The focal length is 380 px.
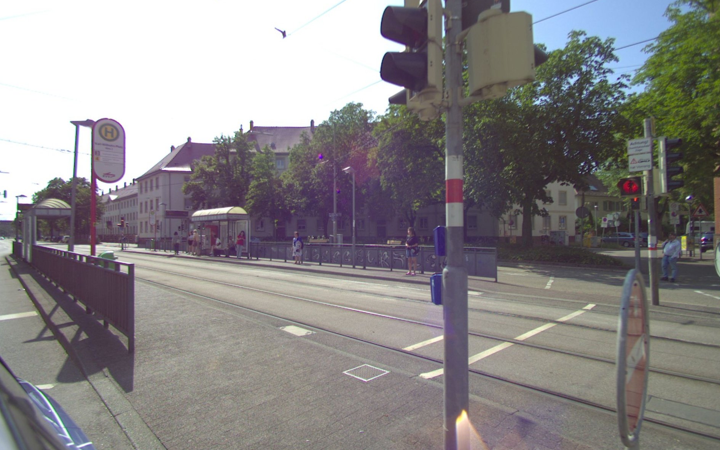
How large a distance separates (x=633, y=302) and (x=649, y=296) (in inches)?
69.7

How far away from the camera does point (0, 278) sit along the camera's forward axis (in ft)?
46.2

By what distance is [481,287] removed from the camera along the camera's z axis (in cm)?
1000

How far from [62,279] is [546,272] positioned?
16.9m

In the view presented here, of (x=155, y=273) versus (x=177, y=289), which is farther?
(x=155, y=273)

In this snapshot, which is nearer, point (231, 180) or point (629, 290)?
point (629, 290)

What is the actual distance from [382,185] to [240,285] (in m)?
18.0

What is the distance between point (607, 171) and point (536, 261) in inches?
197

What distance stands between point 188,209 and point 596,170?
50094 millimetres

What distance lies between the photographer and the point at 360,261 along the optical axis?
15404 millimetres

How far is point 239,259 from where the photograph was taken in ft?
71.5

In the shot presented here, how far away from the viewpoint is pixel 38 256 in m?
12.9

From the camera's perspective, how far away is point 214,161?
188 ft

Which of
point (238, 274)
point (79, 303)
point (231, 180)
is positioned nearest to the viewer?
point (79, 303)

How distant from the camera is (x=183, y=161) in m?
56.0

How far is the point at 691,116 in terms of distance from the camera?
57.9ft

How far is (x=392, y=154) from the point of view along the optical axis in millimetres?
27719

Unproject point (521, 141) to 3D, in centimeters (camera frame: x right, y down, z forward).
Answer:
(767, -385, 1814)

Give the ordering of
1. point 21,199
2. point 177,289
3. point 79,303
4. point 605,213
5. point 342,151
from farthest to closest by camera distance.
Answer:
point 605,213, point 342,151, point 21,199, point 177,289, point 79,303

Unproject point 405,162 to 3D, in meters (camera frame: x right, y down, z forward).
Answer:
(3.05, -4.10, 25.54)

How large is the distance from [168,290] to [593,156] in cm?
1817

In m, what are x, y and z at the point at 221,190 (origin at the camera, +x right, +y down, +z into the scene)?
(-18.13, -4.46, 49.31)

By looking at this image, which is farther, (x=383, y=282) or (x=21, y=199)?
(x=21, y=199)
